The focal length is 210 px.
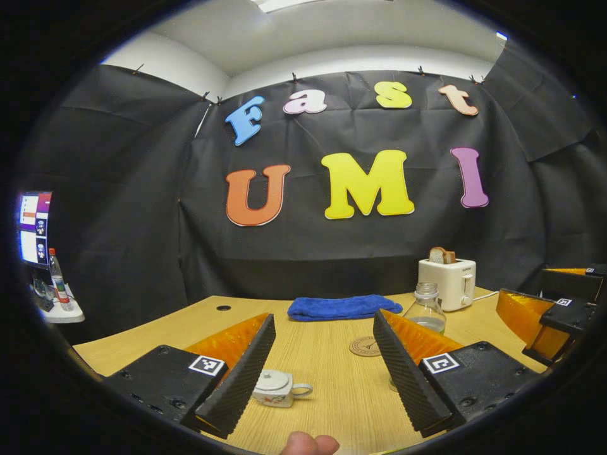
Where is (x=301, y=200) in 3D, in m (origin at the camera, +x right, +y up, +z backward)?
(-0.010, 0.120, -0.766)

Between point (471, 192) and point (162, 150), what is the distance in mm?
1403

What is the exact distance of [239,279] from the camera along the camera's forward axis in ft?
2.56

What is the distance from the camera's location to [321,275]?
0.70 metres

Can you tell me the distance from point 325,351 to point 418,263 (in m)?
0.48

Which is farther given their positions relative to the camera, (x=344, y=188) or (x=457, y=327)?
(x=344, y=188)

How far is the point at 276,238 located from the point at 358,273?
33.7cm

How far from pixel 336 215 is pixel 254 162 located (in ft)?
1.53

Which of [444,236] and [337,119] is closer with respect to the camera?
[444,236]

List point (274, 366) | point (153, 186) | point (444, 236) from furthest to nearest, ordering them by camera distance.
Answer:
point (153, 186), point (444, 236), point (274, 366)

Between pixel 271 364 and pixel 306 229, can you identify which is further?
pixel 306 229

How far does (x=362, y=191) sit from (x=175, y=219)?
86.1 centimetres

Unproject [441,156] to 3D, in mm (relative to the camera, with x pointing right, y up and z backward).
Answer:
(538, 330, -618)

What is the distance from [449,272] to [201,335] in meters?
0.65

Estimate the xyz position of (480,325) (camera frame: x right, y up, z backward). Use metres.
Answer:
(0.383, -0.247, -0.262)

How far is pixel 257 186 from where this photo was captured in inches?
32.65

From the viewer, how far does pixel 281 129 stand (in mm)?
841

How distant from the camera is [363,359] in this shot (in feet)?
0.95

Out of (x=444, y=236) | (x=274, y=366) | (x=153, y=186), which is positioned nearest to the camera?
(x=274, y=366)

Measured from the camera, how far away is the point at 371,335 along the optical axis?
15.14 inches

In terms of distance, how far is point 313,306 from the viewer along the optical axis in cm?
57.2

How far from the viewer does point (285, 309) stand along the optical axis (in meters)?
0.62

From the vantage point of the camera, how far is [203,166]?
2.957 ft
